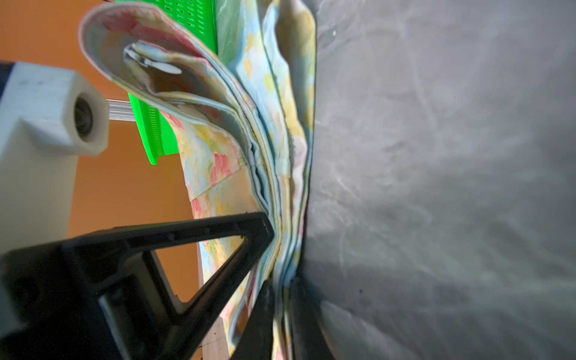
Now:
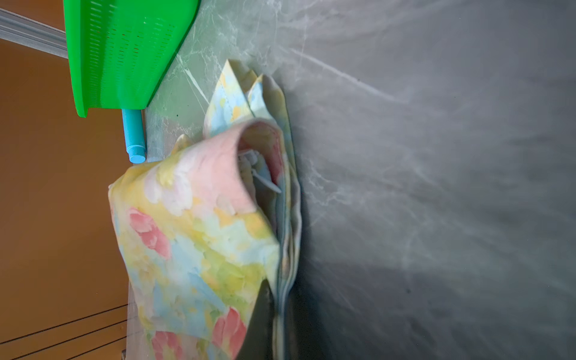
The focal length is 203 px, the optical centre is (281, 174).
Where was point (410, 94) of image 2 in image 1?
[330, 115]
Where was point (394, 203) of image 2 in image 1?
[332, 208]
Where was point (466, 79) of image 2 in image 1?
[358, 98]
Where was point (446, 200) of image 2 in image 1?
[360, 201]
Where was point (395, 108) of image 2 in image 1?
[324, 128]
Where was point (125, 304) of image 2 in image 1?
hidden
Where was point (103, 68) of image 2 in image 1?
[160, 126]
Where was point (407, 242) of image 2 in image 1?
[343, 241]
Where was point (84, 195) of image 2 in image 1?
hidden
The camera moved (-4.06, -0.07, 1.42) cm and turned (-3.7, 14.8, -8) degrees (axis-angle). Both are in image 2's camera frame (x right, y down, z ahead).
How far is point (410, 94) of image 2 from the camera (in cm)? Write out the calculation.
Match in image 1: (330, 115)
Lens distortion: small
Corrected for the turn = (330, 115) rotated by (3.7, -14.8, 8) degrees = (286, 106)
Shift in x = 286 - 410 = -124 px
Pixels from centre = 286 - 281 = 5 px
Depth = (focal length * move right - pixels from centre * move ahead) / shift = (203 * (-4.06) - 5 * 1.42) / (-124) = (-824.18 - 7.1) / (-124) = -831.28 / (-124) = 6.7 cm
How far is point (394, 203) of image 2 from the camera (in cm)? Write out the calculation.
Match in image 1: (332, 208)
Lens distortion: small
Corrected for the turn = (332, 208) rotated by (3.7, -14.8, 8) degrees = (274, 197)
Shift in x = 274 - 394 = -120 px
Pixels from centre = 274 - 281 = -7 px
Depth = (focal length * move right - pixels from centre * move ahead) / shift = (203 * (-4.06) - (-7) * 1.42) / (-120) = (-824.18 - (-9.94)) / (-120) = -814.24 / (-120) = 6.8 cm
